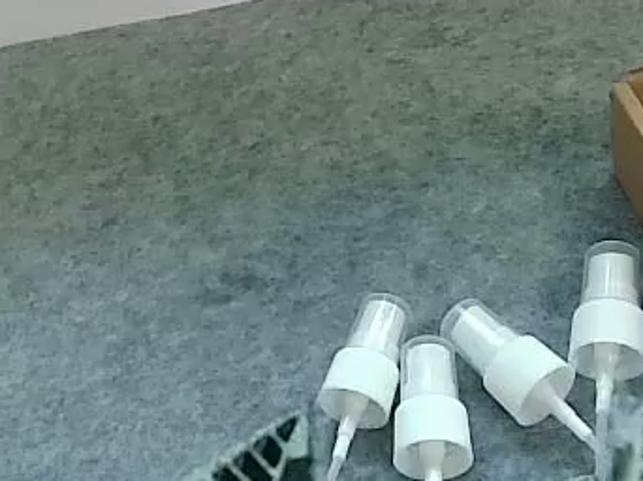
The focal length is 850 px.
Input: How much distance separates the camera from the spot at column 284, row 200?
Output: about 34.9 cm
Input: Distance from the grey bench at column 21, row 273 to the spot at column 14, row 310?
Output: about 2.1 cm
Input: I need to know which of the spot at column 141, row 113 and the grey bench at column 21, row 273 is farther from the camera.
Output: the spot at column 141, row 113
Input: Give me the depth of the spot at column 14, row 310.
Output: about 33.8 cm
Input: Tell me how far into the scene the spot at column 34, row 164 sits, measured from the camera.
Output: about 40.4 cm
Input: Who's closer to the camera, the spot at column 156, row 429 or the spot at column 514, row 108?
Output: the spot at column 156, row 429
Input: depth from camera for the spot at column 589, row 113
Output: about 34.4 cm
